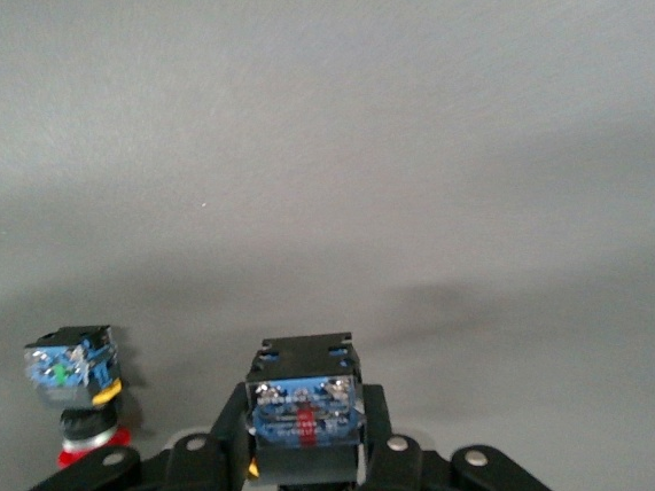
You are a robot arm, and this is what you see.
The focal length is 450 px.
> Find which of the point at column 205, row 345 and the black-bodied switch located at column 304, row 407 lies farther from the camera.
The point at column 205, row 345
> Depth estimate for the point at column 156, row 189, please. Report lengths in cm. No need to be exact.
About 24 centimetres
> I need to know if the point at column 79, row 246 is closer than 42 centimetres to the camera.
Yes
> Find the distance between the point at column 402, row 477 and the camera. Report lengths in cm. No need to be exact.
About 10 centimetres
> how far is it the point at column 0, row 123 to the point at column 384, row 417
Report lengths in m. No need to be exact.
About 0.25 metres
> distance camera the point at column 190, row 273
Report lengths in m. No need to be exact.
About 0.25 metres
